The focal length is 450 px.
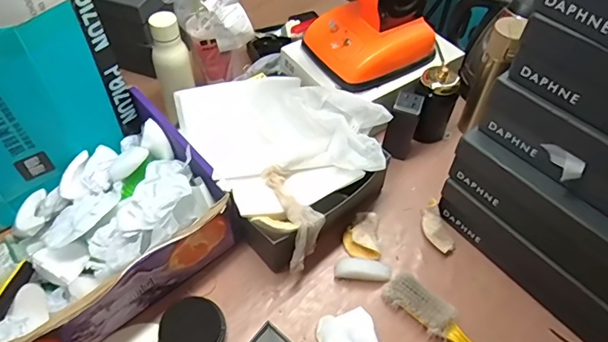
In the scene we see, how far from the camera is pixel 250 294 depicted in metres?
0.716

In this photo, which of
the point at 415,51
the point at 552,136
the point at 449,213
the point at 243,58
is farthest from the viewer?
the point at 243,58

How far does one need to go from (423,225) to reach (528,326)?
0.206 m

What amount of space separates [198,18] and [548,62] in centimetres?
58.1

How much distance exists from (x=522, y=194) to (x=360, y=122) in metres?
0.265

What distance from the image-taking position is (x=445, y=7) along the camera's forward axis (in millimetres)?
1003

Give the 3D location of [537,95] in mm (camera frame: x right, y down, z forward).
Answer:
(289, -94, 567)

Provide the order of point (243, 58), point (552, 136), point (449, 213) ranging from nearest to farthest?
1. point (552, 136)
2. point (449, 213)
3. point (243, 58)

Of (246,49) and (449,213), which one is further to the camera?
(246,49)

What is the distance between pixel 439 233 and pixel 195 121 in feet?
1.497

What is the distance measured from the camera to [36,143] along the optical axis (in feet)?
2.236

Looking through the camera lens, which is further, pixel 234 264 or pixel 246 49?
pixel 246 49

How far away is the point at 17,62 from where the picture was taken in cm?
58.4

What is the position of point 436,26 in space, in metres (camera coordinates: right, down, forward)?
(0.312, -0.341, 1.063)

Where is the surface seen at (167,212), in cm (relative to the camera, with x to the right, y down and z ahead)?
(-18.9, 5.6, 61.5)

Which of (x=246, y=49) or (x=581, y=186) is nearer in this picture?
(x=581, y=186)

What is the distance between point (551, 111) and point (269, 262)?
0.454 meters

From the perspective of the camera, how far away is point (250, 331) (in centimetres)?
65.5

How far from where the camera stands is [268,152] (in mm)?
796

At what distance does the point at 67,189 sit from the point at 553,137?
705mm

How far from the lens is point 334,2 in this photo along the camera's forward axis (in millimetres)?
1246

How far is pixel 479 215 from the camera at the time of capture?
28.01 inches

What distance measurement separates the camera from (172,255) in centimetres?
63.0
